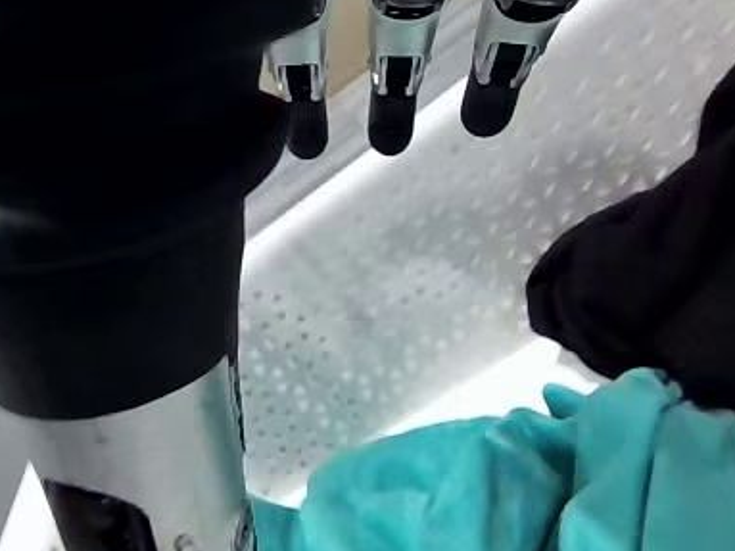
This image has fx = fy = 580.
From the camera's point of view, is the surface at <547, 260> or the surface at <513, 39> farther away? The surface at <547, 260>
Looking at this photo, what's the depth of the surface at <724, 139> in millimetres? 188 mm
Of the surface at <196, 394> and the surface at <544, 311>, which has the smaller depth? The surface at <196, 394>
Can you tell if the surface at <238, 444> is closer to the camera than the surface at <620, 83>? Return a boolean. True
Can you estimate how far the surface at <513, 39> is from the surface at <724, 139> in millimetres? 99 mm
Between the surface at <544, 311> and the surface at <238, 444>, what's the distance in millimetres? 201 mm
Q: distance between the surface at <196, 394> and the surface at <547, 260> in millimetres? 210 mm
